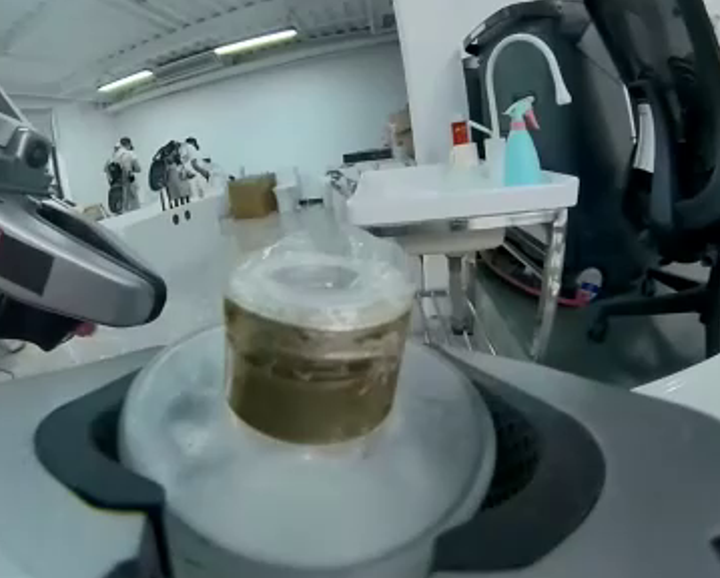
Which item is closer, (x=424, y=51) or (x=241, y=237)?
(x=424, y=51)

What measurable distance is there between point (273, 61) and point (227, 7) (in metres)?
1.491

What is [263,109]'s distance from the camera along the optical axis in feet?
14.553

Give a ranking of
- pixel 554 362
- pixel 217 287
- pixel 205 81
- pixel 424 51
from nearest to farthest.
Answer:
1. pixel 554 362
2. pixel 424 51
3. pixel 217 287
4. pixel 205 81

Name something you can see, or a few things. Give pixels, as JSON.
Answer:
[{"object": "bottle", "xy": [309, 374]}]

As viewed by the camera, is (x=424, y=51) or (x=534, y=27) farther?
(x=424, y=51)

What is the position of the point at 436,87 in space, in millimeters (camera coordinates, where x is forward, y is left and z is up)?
(1205, -394, 908)

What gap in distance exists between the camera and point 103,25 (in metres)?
1.892

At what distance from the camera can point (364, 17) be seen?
328.1 centimetres

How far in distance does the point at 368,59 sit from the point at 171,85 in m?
3.679

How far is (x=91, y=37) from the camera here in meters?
2.024

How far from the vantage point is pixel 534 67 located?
78.8 cm

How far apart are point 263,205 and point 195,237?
7.080 ft

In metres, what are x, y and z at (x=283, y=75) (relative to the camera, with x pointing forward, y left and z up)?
(4.147, 1.223, 3.582)

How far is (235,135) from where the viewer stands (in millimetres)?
4654

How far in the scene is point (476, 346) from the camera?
43.29 inches

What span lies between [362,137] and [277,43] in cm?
215.9

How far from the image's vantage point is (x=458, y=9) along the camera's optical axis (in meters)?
1.026
